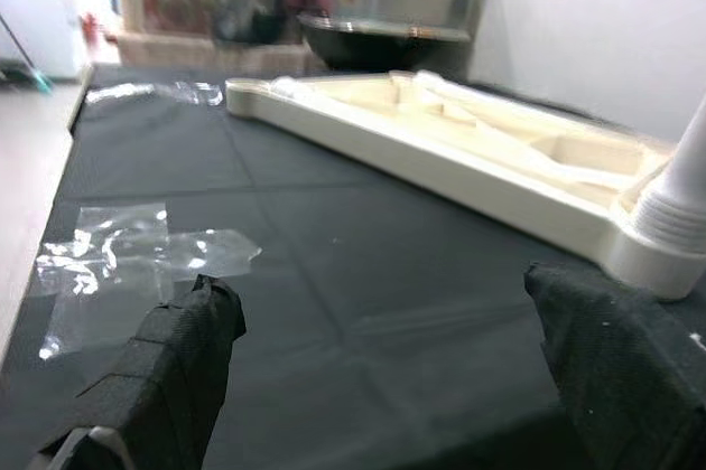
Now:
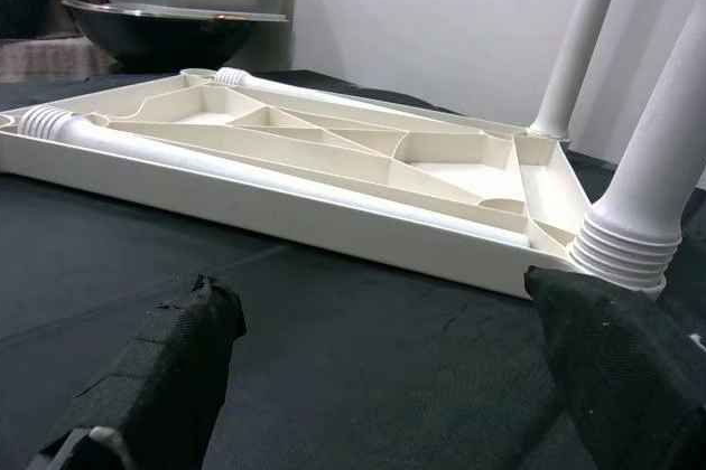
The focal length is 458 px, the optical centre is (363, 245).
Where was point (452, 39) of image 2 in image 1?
[628, 62]
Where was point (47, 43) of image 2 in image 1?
[279, 47]
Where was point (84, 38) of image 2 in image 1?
[305, 45]
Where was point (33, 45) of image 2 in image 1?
[269, 48]
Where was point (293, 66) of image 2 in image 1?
[469, 79]
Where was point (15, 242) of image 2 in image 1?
[261, 159]
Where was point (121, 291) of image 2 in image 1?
[321, 194]
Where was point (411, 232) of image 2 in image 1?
[531, 189]
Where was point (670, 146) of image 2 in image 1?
out of view
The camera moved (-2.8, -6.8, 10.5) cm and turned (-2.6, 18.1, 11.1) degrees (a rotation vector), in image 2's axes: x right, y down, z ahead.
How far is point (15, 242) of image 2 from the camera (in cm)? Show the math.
In image 1: (261, 159)
Lens distortion: too large to triangulate
Depth ≈ 29.0 cm
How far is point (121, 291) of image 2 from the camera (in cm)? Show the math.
In image 1: (321, 194)
Lens distortion: small
With the camera's turn undone = (321, 194) rotated by (2.6, -18.1, -11.1) degrees = (153, 192)
Disparity in y = 192 - 291 = -99 px
Pixels from centre = 192 - 245 = -53 px
Depth = (focal length × move down - pixels from centre × move ahead) / disparity = (458 × (-6.8) - (-53) × 10.5) / (-99) = (-3114.4 - (-556.5)) / (-99) = -2557.9 / (-99) = 25.8 cm
